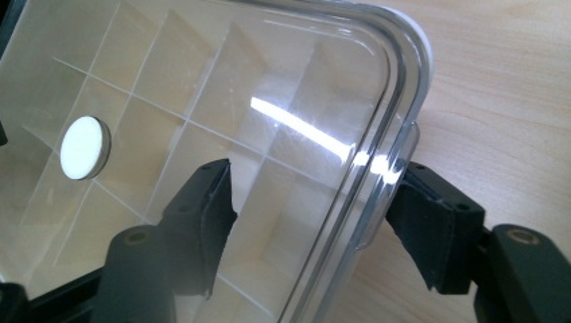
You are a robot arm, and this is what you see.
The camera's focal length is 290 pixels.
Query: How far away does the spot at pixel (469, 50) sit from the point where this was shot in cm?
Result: Roughly 16.0 cm.
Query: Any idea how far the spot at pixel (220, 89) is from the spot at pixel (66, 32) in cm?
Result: Roughly 16.4 cm.
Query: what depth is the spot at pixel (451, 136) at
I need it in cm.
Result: Roughly 15.7 cm.
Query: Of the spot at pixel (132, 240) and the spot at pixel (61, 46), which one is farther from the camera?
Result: The spot at pixel (61, 46).
